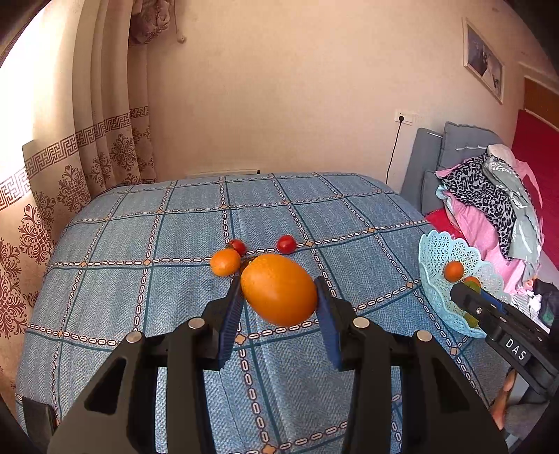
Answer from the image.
- more distant of the spot at (134, 226) / the spot at (195, 147): the spot at (195, 147)
- the spot at (340, 170) distance from lens: 131 centimetres
- 3D distance between the spot at (433, 339) and the spot at (421, 95): 169 centimetres
- the spot at (421, 95) camera depth: 104 centimetres
- the spot at (433, 339) depth: 6 centimetres
- the spot at (356, 149) observed depth: 124 centimetres
- the spot at (398, 312) depth (from camera): 24 centimetres
